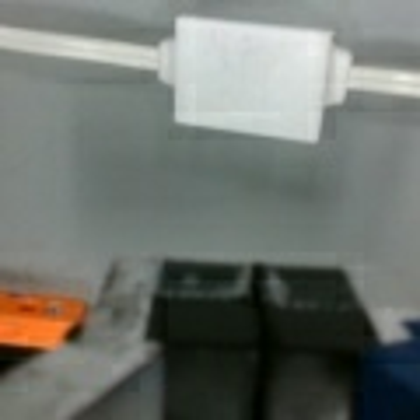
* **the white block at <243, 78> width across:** 28 millimetres
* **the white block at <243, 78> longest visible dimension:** 42 millimetres
